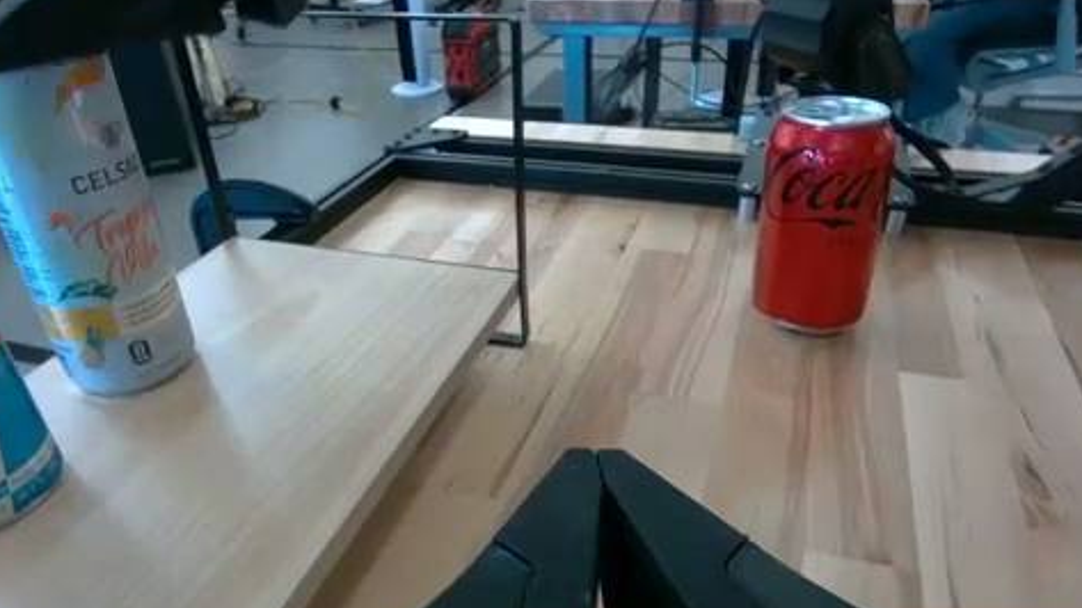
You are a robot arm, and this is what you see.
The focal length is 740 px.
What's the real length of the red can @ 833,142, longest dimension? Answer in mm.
128
